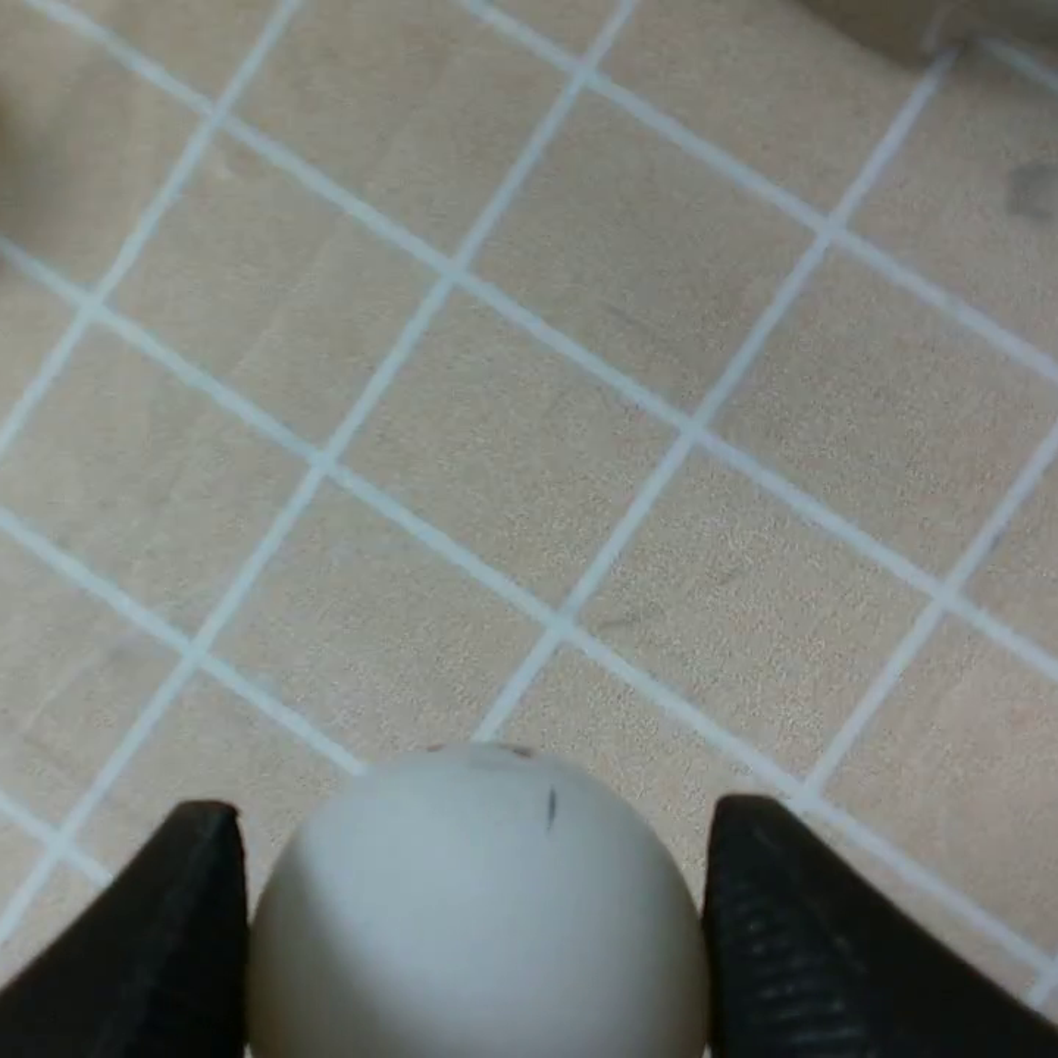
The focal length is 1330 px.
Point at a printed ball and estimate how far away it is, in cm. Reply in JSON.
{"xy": [475, 930], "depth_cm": 9.7}
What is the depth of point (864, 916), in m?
0.09
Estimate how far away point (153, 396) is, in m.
0.23
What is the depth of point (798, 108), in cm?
22.0
